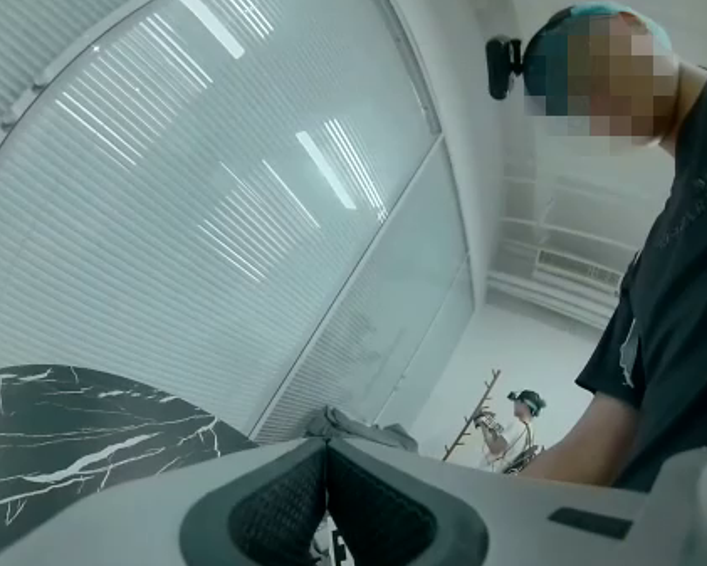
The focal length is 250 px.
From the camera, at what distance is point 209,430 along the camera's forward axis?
512mm

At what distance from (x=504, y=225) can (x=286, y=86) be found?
2.80 meters

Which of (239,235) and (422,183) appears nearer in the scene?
(239,235)

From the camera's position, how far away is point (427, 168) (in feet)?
4.18

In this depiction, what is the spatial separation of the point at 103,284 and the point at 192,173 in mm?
334

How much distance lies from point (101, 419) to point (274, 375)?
0.62m

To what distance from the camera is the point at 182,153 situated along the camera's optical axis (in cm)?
49.2

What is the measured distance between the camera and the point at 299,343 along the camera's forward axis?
36.70 inches

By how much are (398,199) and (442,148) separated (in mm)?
506

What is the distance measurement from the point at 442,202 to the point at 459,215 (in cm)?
31.4

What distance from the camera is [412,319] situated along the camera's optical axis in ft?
5.19

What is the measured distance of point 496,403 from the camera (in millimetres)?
2171

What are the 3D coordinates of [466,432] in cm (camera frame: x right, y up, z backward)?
(104.8, -131.1, -197.7)

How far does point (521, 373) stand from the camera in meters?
2.25

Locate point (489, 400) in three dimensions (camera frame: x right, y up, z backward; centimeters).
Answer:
(136.4, -111.4, -220.6)

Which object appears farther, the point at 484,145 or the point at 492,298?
the point at 492,298

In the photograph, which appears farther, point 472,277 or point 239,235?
point 472,277

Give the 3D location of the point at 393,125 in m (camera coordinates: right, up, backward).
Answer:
(0.184, 0.686, -1.034)

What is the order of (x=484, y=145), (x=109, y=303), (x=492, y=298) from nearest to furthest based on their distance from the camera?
(x=109, y=303) < (x=484, y=145) < (x=492, y=298)

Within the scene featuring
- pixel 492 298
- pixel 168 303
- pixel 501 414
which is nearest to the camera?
pixel 168 303

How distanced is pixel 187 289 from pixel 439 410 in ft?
8.20

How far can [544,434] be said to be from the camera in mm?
1853

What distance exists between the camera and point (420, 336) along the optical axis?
176.2cm
